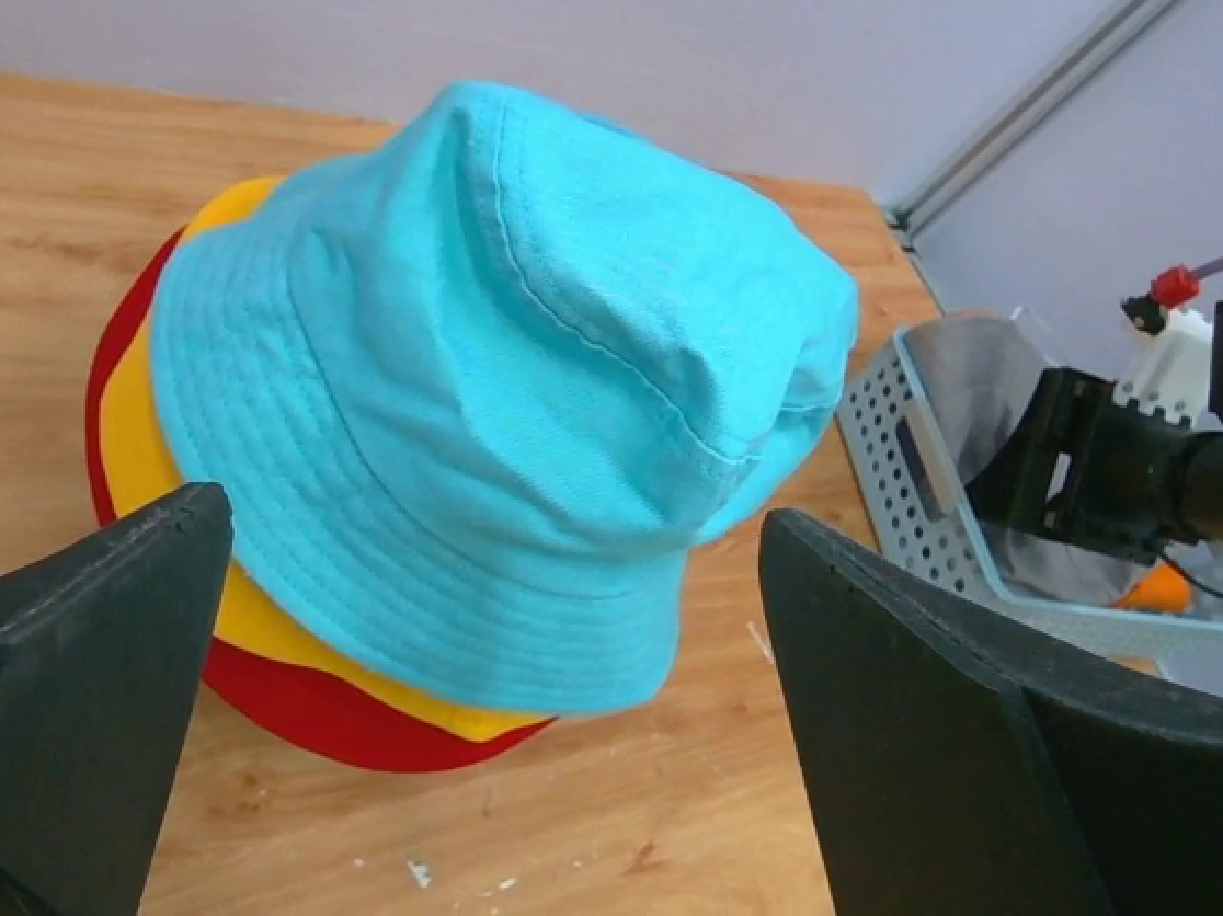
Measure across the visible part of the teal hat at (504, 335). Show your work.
Physical size ≈ 17.1 cm
Opposite edges: (314, 632), (633, 134)
Size in pixels = sqrt((633 - 314)^2 + (632 - 134)^2) = 591 px
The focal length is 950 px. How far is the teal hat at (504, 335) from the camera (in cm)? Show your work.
Depth = focal length * physical size / size in pixels = 950 * 17.1 / 591 = 27.5 cm
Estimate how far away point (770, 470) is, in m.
0.289
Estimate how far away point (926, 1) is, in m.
0.731
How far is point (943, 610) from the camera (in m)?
0.097
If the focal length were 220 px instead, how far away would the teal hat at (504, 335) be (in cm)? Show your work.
Depth = focal length * physical size / size in pixels = 220 * 17.1 / 591 = 6.4 cm
